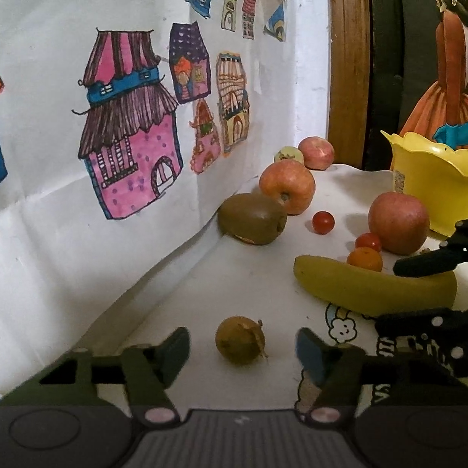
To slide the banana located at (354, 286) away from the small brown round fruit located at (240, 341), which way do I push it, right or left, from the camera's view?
right
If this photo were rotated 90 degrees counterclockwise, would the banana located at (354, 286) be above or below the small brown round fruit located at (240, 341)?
above
